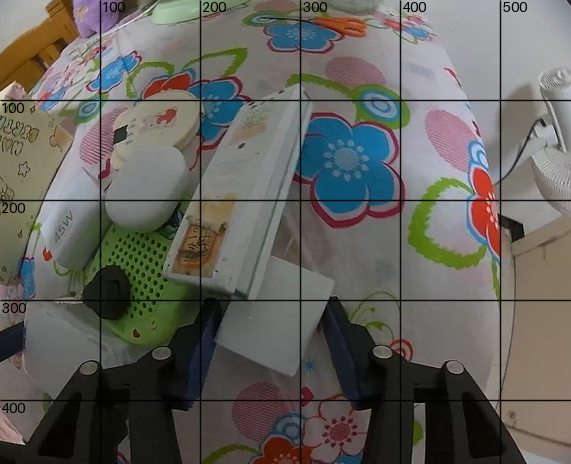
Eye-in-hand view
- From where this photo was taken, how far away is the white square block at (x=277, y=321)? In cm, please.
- 10 cm
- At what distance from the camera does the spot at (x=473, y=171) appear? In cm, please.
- 15 cm
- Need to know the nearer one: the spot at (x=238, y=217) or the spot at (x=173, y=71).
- the spot at (x=238, y=217)
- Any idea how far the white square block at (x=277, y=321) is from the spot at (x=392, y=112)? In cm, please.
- 17 cm
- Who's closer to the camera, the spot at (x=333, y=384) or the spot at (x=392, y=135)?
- the spot at (x=333, y=384)
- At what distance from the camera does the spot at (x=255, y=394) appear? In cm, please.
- 11 cm
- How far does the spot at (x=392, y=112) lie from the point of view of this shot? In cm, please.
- 17 cm
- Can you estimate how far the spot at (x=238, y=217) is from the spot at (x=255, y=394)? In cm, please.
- 9 cm
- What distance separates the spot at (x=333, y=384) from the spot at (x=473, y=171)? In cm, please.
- 18 cm
